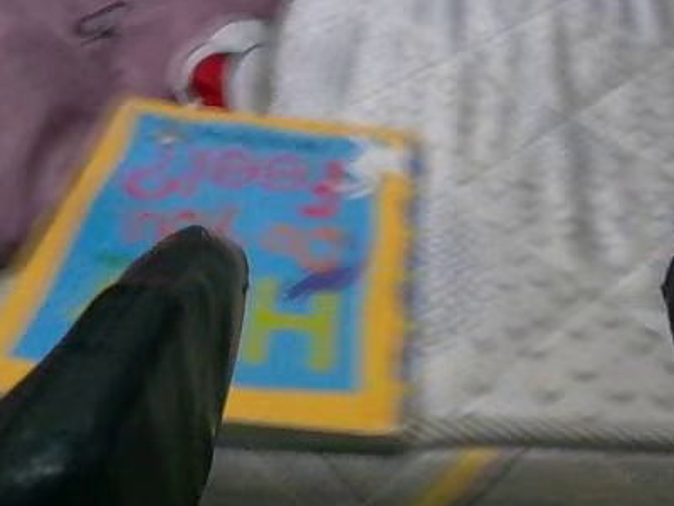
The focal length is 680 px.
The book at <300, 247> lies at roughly 0.331 m from the camera.
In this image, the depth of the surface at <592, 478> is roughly 0.265 m.
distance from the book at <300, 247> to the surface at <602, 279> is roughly 0.146 m
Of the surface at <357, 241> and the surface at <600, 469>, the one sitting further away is the surface at <357, 241>.
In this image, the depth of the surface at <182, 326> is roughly 0.075 m.
